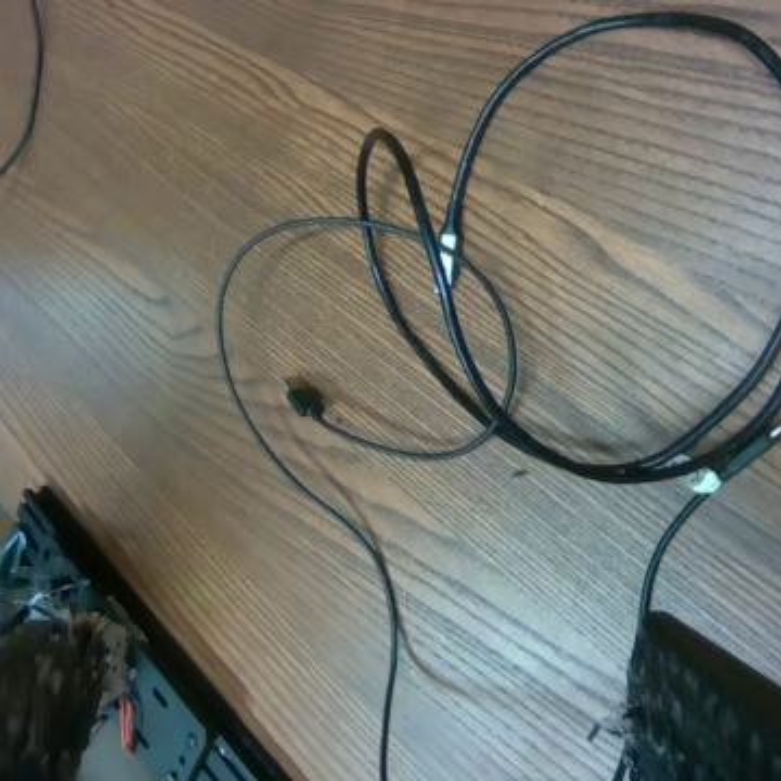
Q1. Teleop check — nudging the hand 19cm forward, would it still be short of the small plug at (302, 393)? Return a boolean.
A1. True

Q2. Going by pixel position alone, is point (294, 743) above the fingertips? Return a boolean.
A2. False

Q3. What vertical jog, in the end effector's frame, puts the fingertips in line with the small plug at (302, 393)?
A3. 9.4cm down

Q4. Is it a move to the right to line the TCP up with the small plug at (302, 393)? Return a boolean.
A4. False

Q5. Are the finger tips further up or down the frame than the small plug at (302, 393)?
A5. Down

